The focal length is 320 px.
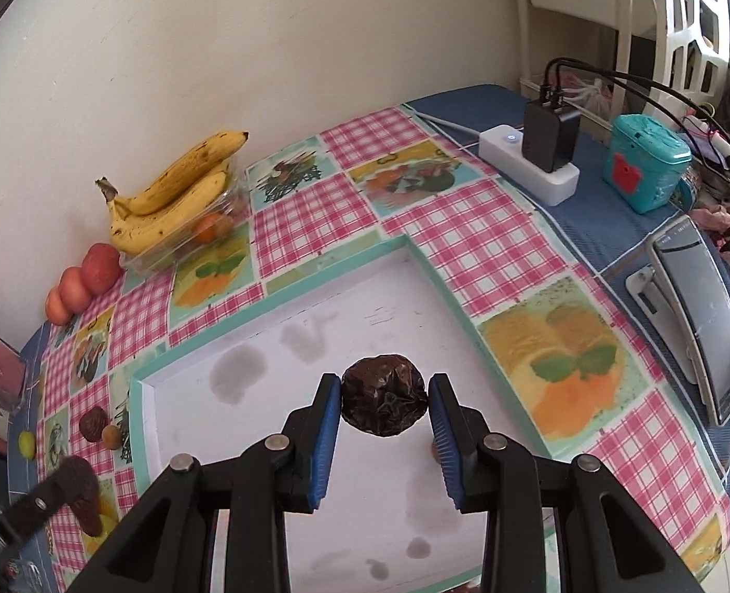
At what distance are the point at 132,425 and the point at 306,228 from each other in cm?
25.7

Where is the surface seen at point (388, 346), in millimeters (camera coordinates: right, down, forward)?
(17, 36, 227)

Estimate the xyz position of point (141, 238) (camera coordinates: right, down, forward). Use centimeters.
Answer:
(-25.8, -6.7, 29.8)

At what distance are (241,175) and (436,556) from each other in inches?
16.10

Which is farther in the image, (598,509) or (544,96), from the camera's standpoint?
(544,96)

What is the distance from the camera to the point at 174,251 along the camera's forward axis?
33.2 centimetres

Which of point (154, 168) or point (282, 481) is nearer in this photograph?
point (282, 481)

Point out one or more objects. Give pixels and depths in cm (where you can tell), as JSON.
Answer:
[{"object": "round dark fruit", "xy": [385, 402], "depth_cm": 10.6}, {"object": "clear box", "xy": [186, 248]}]

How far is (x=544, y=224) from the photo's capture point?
24.7 cm

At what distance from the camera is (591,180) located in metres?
0.270

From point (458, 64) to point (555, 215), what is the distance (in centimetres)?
34.9

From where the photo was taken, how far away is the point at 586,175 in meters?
0.277

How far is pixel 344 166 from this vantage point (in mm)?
373

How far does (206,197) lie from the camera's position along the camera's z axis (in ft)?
1.036

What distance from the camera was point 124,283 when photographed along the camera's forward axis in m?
0.385

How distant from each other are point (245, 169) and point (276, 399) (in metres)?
0.366

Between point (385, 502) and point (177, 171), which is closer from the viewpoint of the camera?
point (385, 502)

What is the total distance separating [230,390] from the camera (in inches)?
9.42
